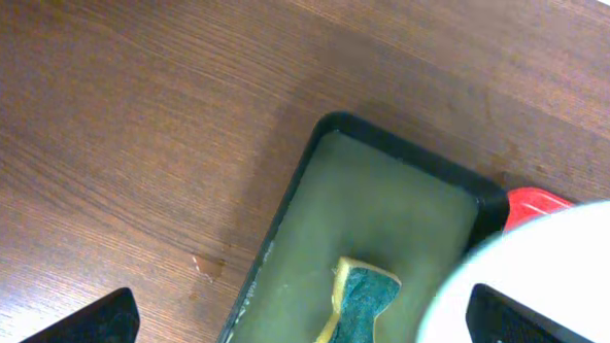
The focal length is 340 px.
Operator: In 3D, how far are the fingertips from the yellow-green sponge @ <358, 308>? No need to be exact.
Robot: Approximately 8 in
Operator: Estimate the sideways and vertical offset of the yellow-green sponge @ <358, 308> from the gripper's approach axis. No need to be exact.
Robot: Right by 2 in and down by 6 in
